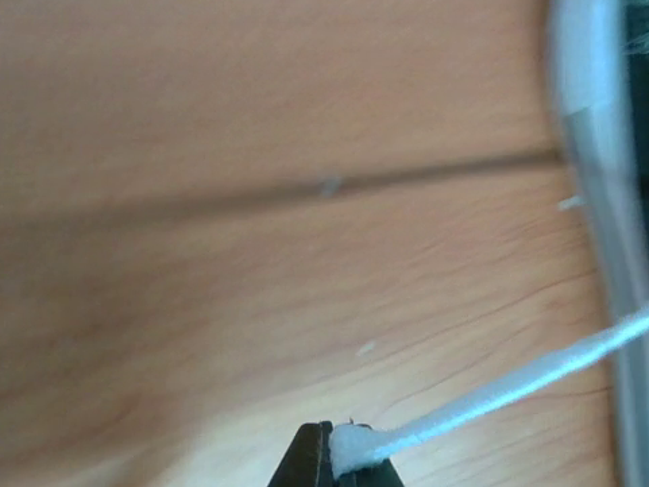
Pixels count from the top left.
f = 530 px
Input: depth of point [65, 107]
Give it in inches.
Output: 5.3in
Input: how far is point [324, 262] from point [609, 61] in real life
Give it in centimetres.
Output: 11.0cm
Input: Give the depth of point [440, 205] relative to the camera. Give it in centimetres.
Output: 17.2cm
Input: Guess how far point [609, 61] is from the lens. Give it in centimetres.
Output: 16.6cm
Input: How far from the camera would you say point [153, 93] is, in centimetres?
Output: 14.1cm
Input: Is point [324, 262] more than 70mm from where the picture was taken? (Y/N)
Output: Y
